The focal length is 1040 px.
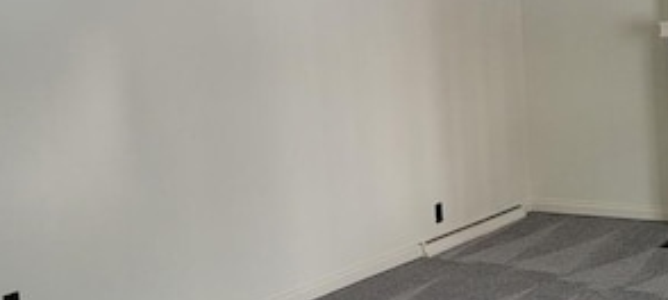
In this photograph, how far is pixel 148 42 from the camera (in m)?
4.07

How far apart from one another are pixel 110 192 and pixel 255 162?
79 centimetres

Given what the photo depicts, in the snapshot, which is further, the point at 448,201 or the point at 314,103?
the point at 448,201

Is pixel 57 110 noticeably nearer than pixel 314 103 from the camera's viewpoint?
Yes

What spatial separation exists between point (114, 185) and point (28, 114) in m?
0.47

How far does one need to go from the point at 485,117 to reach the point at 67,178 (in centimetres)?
296

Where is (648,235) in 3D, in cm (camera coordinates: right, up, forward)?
(172, -46, 571)

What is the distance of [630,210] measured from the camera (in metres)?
6.13

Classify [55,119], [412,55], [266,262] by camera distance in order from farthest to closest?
[412,55], [266,262], [55,119]

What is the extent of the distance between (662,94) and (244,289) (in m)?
2.79

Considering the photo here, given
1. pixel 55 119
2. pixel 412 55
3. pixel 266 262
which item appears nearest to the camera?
pixel 55 119

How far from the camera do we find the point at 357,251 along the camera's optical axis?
518 centimetres

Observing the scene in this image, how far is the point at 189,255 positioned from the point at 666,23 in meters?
2.87

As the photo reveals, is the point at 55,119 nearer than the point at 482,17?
Yes

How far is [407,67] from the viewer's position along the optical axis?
18.0ft

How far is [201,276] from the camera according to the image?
434 cm

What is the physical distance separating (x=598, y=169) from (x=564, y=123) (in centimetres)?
34

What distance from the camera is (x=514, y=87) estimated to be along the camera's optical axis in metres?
6.36

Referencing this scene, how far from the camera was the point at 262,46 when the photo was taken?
4.57 meters

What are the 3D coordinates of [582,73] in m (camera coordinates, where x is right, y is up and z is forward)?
(1.48, 0.45, 6.18)

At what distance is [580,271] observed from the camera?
510 centimetres

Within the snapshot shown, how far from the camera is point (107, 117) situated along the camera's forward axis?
3.93 metres

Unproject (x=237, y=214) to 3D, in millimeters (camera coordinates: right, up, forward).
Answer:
(-414, -276, 4492)
